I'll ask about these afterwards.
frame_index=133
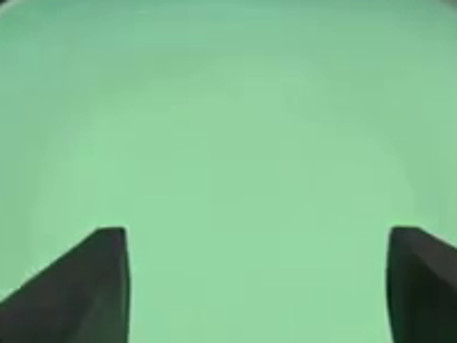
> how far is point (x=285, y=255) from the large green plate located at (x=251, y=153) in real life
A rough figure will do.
About 0.05 meters apart.
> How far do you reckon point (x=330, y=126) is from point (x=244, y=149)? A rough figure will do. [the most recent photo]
Just about 0.04 meters.
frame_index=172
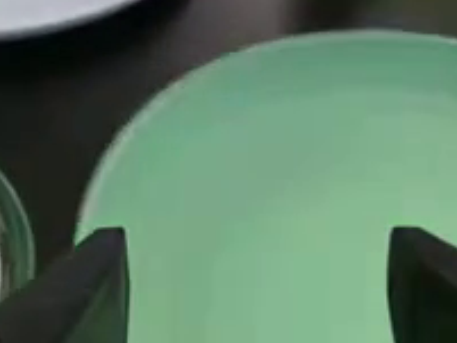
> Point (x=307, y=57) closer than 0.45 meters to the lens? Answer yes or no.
yes
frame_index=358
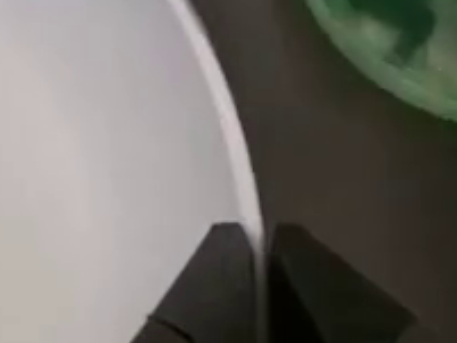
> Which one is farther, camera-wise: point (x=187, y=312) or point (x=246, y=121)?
Point (x=246, y=121), it's more distant.
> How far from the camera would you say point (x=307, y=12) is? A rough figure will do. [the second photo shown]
The camera is 0.40 meters from point (x=307, y=12).
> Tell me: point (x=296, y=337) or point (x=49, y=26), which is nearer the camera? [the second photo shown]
Point (x=296, y=337) is closest.
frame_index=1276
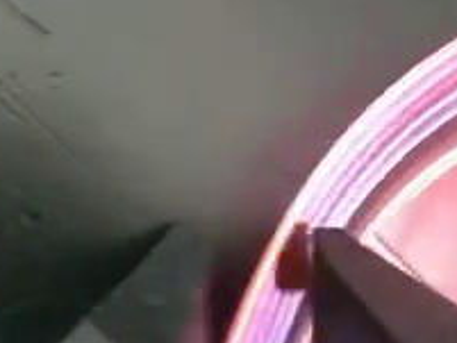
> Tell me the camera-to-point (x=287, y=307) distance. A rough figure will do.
Roughly 0.11 meters.
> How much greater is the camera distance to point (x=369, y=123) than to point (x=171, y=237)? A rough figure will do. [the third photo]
Something like 0.16 meters.
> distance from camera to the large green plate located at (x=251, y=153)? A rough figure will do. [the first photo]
0.30 meters, roughly.
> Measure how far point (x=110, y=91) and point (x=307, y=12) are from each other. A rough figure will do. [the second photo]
Somewhere around 0.13 meters.
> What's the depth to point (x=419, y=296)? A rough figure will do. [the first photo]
Looks like 0.09 meters.
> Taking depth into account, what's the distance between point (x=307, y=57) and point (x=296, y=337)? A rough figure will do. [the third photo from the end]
It comes to 0.12 meters.
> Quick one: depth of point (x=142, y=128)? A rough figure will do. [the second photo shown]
Around 0.26 meters.
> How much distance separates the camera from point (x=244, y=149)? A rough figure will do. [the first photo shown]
The camera is 0.31 meters from point (x=244, y=149).
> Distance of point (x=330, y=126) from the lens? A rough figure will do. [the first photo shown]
0.32 meters.
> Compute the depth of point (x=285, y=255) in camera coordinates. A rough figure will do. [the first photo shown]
Depth: 0.27 meters.
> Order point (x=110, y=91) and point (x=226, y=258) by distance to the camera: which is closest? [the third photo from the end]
Point (x=226, y=258) is closer to the camera.
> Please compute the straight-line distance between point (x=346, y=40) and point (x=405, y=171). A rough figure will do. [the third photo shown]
Roughly 0.05 meters in a straight line.
